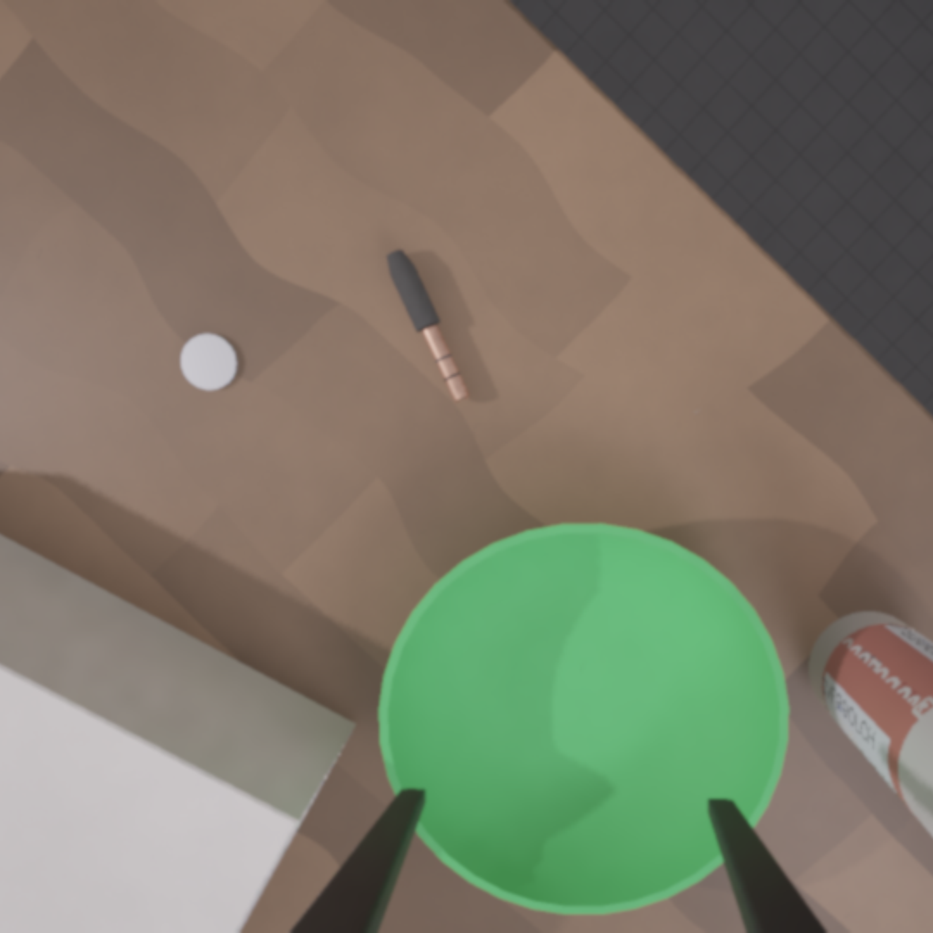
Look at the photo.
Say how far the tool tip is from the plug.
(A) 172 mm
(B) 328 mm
A
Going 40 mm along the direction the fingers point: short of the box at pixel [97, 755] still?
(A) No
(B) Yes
B
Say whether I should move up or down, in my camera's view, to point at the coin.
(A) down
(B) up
B
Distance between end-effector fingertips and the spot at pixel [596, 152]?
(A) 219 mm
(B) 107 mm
A
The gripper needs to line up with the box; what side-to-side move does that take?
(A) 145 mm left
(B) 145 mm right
A
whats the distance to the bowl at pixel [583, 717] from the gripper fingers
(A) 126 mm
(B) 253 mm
A
